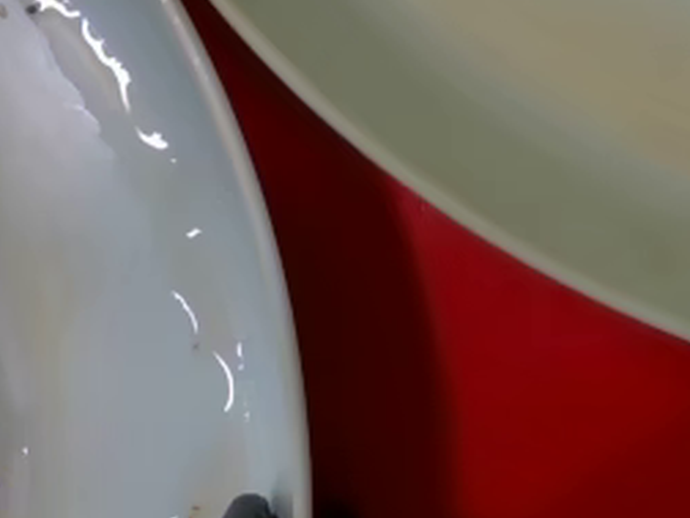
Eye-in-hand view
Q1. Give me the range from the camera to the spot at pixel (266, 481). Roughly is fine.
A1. about 10 cm

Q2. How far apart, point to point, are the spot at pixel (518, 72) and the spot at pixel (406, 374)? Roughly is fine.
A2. about 3 cm

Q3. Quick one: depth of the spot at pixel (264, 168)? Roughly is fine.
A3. about 10 cm

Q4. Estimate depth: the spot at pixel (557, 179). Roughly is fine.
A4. about 9 cm

